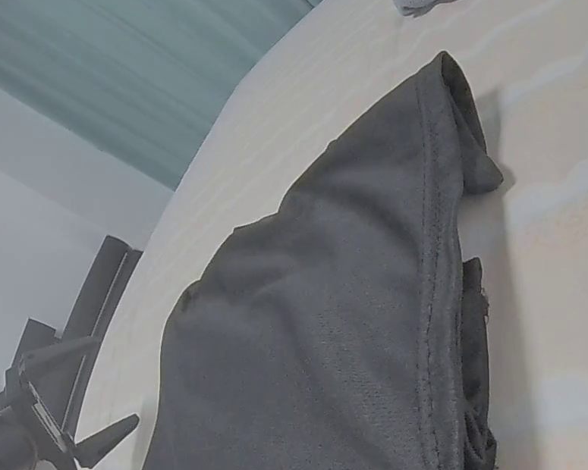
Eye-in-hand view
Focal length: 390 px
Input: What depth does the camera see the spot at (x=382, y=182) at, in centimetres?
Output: Roughly 17.4 cm.
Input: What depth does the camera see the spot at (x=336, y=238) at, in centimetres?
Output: Roughly 18.4 cm.
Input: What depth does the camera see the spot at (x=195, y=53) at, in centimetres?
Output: Roughly 195.1 cm.
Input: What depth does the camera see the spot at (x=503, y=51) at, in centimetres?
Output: Roughly 20.3 cm.
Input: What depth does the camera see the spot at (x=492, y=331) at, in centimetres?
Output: Roughly 11.2 cm.
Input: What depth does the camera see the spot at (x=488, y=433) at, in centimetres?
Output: Roughly 9.1 cm.
